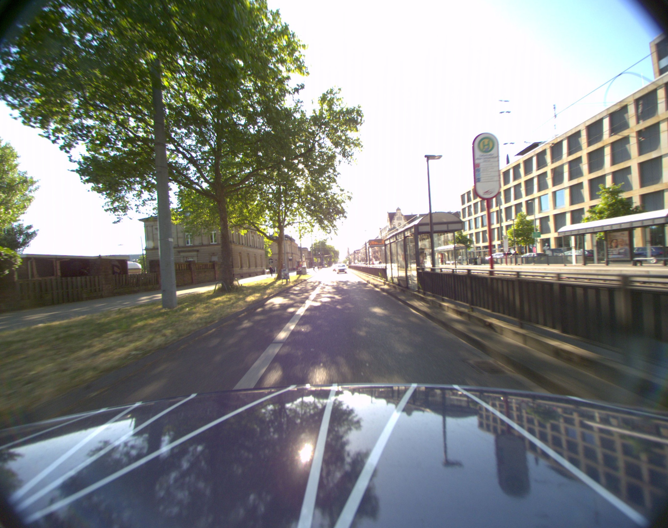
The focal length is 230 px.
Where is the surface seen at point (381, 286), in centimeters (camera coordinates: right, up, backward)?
(288, -122, -1458)

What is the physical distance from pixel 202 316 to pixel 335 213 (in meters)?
19.5

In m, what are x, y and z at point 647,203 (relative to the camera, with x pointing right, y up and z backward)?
(35.88, 7.30, -26.93)

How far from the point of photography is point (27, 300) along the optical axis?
11.4 metres

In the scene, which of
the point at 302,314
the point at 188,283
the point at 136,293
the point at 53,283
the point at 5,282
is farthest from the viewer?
the point at 188,283

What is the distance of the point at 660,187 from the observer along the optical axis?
25.7m

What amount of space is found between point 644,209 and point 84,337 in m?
48.0

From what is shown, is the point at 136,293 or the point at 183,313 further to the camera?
the point at 136,293

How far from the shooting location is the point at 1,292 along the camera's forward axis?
10.6 m

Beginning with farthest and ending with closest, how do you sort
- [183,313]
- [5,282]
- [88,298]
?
[88,298]
[5,282]
[183,313]

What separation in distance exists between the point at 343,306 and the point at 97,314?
404 inches

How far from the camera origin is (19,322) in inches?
346

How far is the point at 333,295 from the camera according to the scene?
39.8 ft

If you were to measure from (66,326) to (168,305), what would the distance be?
2.74 m

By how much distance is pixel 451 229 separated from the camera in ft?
28.3

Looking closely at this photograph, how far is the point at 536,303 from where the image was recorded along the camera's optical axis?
11.5ft

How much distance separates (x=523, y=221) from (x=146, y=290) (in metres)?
48.8

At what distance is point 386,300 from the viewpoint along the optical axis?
10052mm

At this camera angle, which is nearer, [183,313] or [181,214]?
[183,313]

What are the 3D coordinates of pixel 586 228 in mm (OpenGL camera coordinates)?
(16194, 2458, -15138)

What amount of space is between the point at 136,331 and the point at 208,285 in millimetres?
19295

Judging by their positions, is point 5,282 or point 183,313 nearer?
point 183,313

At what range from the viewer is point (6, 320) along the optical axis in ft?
30.5
